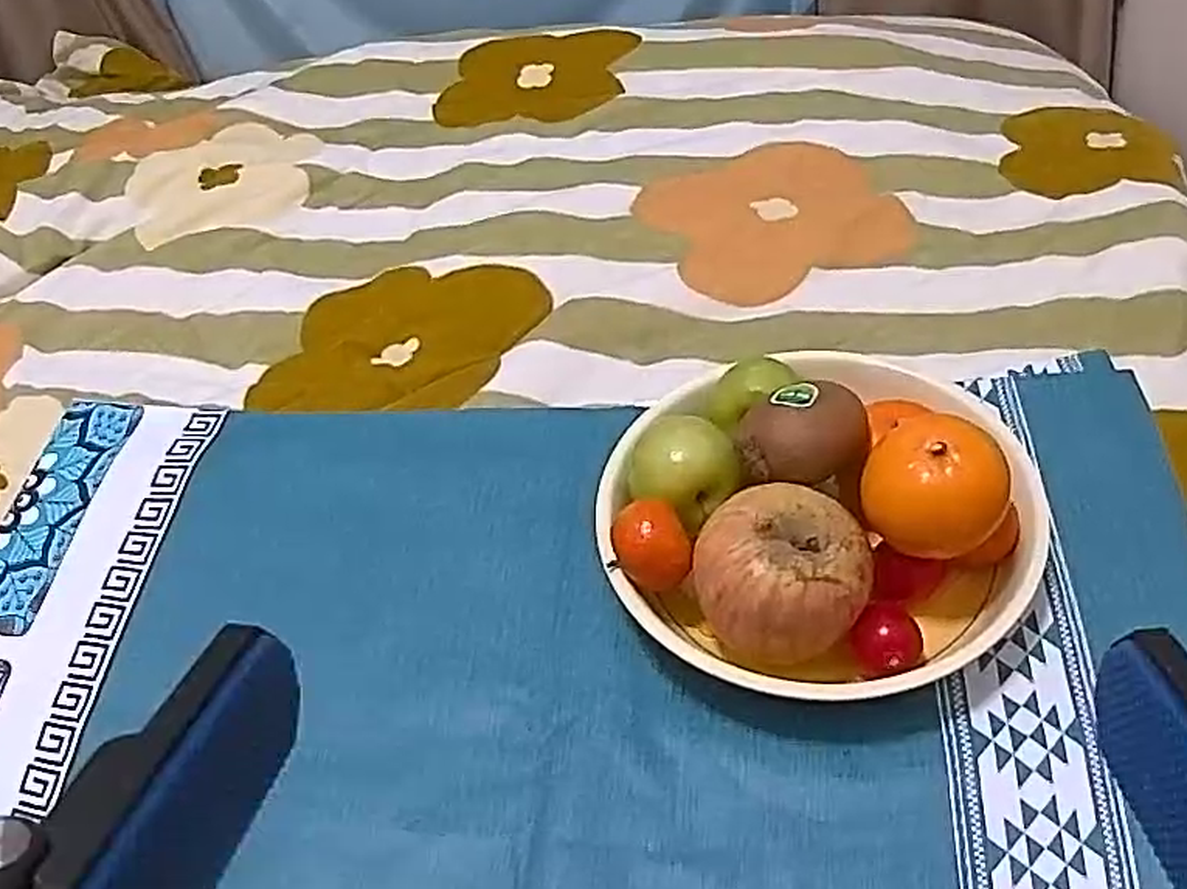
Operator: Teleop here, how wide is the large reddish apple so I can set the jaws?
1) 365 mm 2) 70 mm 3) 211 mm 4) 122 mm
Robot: 2)
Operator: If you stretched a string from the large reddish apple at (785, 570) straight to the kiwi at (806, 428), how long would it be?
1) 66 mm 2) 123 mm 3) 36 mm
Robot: 1)
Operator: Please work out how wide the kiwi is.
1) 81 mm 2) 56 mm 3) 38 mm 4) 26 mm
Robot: 2)
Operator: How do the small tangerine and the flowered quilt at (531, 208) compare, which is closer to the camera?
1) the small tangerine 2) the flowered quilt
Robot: 1)
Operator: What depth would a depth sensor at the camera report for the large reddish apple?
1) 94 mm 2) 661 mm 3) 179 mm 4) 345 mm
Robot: 4)
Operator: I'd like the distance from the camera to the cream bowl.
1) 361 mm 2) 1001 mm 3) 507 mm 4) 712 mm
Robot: 1)
